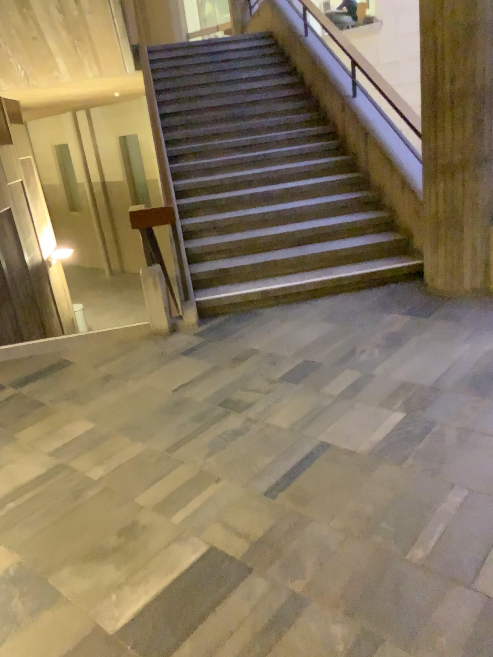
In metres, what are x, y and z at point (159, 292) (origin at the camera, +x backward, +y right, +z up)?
(-4.14, -0.66, 0.22)

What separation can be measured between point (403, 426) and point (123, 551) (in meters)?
1.36

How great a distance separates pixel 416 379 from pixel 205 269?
2.29 meters

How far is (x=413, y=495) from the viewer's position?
208cm

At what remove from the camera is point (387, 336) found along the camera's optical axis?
140 inches

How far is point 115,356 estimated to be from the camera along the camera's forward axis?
3.86 meters

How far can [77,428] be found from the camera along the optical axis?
9.60 feet

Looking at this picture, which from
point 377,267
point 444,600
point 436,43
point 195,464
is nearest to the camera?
point 444,600

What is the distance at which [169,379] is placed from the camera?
11.0 ft

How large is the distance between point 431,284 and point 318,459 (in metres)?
2.28

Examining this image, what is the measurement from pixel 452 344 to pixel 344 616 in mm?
2091

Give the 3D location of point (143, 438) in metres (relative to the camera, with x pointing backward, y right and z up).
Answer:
(-2.73, -0.51, -0.59)

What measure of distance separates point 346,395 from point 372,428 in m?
0.36

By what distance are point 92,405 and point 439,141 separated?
2.87 metres

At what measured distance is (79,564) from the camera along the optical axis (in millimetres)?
1962

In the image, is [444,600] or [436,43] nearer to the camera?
[444,600]

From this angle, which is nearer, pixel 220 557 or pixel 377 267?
pixel 220 557

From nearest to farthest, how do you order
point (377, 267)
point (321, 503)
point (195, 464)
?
1. point (321, 503)
2. point (195, 464)
3. point (377, 267)

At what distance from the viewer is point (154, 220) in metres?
3.96

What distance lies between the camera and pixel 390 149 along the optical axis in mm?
4930

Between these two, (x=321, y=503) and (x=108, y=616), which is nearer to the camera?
(x=108, y=616)

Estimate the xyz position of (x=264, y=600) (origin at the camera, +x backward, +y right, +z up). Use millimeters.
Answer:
(-1710, 60, -883)

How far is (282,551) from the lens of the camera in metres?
1.89
